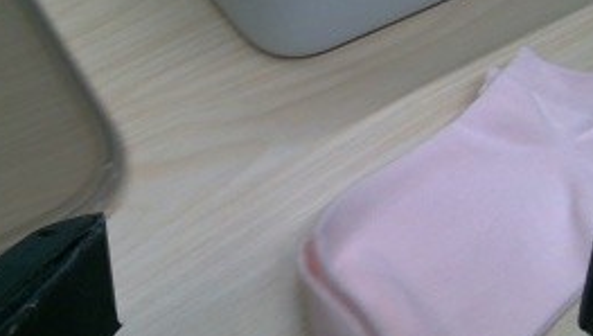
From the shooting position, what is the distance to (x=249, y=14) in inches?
8.98

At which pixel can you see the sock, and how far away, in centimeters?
[501, 264], 18.1 centimeters

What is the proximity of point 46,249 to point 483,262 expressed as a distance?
0.508 feet

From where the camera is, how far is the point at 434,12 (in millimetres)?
264

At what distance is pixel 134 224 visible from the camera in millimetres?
189

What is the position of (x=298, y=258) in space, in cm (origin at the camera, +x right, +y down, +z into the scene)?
(0.1, 3.3, 17.8)

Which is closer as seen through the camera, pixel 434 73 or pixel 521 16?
pixel 434 73

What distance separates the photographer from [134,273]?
17.7cm

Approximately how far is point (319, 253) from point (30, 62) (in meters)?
0.167

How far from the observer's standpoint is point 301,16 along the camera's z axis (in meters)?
0.217

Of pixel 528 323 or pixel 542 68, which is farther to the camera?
pixel 542 68

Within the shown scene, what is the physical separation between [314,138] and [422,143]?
0.047 meters

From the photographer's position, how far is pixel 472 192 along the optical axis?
7.82 inches

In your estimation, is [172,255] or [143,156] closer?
[172,255]

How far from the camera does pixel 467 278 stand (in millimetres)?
177

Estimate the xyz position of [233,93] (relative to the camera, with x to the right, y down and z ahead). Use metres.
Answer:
(-0.029, -0.034, 0.228)

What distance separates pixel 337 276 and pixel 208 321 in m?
0.049

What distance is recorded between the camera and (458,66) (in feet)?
0.789
